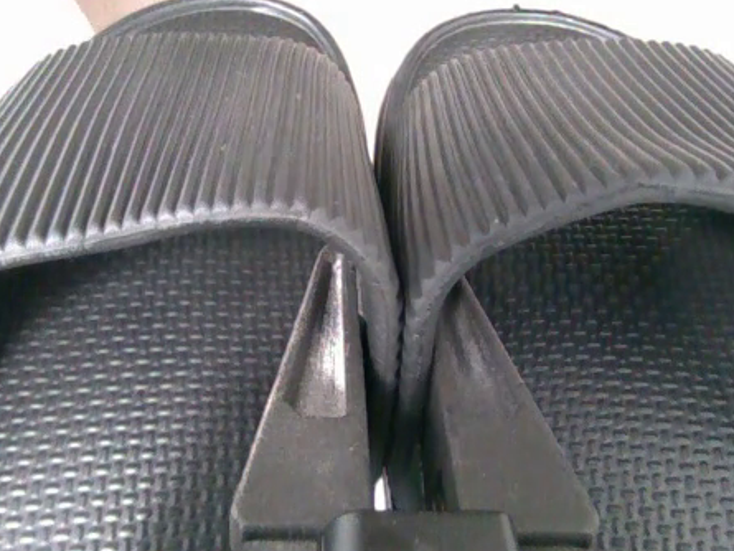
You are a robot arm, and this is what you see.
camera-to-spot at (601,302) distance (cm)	14.7
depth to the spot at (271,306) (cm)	13.6
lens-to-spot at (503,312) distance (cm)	14.1
